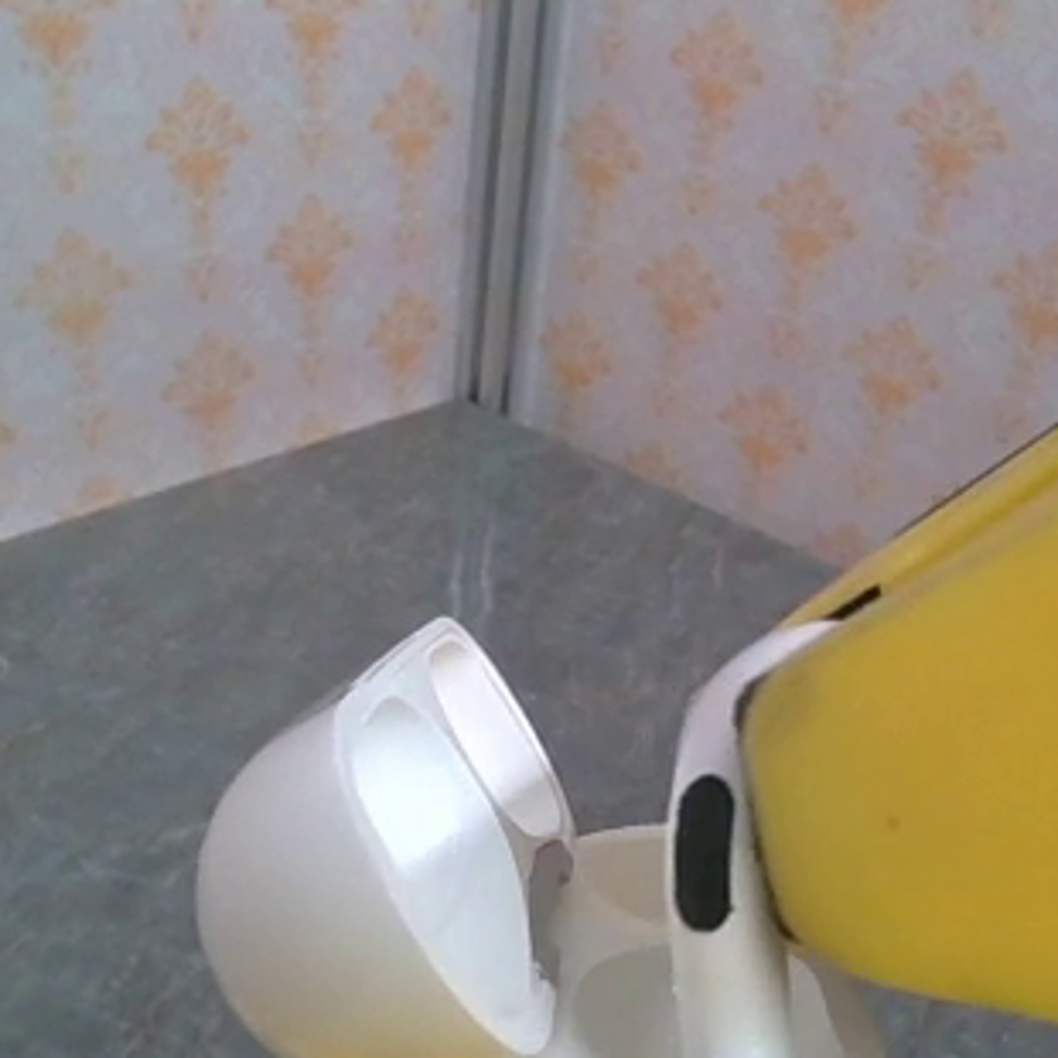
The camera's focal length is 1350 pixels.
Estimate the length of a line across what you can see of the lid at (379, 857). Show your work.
Real span ≈ 2.1 cm
Edges: (284, 731), (527, 1052)
Span in pixels = sqrt((527 - 284)^2 + (1052 - 731)^2) = 403 px
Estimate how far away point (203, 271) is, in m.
0.680
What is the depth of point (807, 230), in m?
0.725
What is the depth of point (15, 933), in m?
0.421
